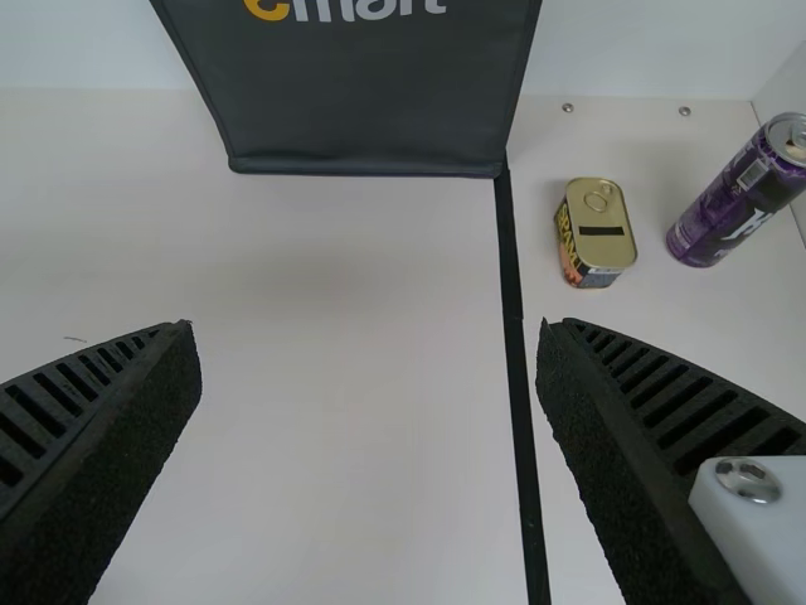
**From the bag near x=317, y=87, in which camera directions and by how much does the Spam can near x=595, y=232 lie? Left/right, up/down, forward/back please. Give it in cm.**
Right by 25.8 centimeters, down by 12.9 centimeters, forward by 1.6 centimeters.

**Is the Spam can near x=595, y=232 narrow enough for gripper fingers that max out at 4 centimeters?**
No.

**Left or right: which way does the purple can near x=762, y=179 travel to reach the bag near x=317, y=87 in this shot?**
Left.

